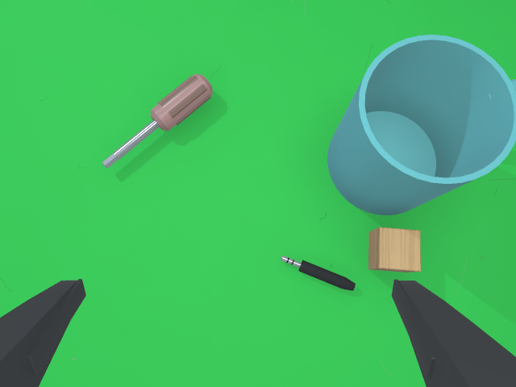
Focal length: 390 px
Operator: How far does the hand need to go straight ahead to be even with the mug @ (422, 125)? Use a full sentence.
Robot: The mug @ (422, 125) lies ahead of the gripper tips, along the gripper axis, by 17.0cm.
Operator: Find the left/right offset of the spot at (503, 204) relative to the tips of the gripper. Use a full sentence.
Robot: The horizontal offset in the image from the tool tip to the spot at (503, 204) is 17.6cm to the right.
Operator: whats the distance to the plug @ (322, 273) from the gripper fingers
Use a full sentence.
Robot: The plug @ (322, 273) lies roughly 13.7cm from the fingertips.
